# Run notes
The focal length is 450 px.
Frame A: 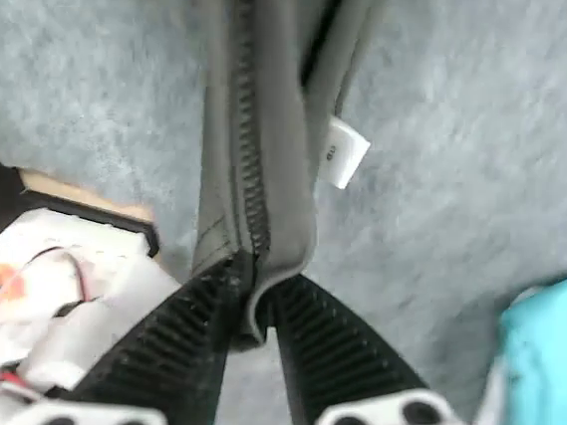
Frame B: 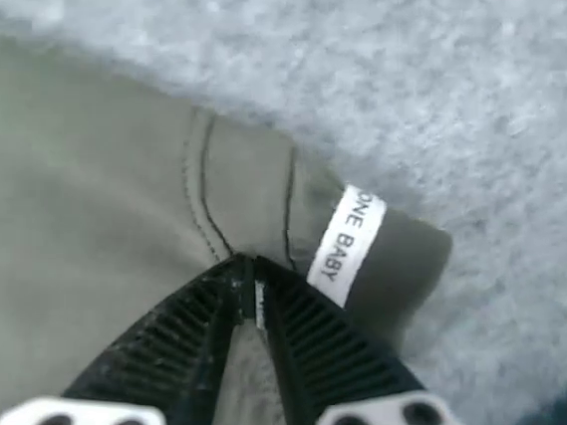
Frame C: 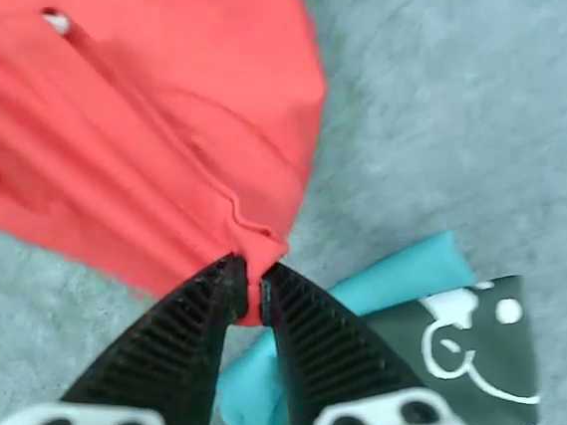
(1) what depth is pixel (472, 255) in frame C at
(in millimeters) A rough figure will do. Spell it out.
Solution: two hundred sixty-six millimetres
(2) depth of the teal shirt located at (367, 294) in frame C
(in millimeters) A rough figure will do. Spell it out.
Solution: two hundred thirty millimetres
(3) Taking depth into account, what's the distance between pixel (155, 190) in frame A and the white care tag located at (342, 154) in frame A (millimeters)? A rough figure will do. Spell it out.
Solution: ninety-two millimetres
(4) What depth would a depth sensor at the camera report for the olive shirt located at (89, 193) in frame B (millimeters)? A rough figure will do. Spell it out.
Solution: one hundred eleven millimetres
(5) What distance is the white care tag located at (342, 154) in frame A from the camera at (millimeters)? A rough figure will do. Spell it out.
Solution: one hundred seventy-one millimetres
